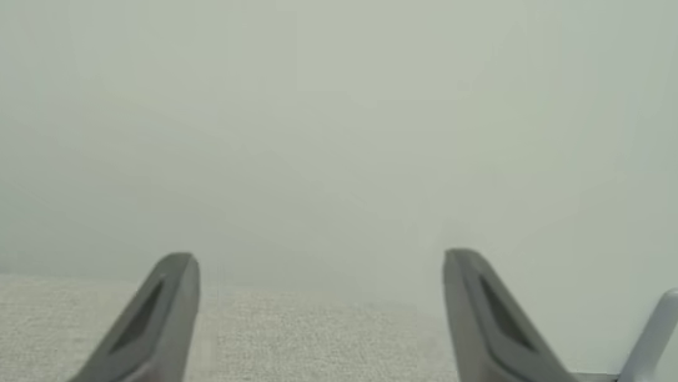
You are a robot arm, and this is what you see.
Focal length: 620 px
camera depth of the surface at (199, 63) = 63.5 cm
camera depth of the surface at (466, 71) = 70.3 cm
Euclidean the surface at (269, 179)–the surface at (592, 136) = 39.6 cm
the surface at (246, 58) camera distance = 64.3 cm
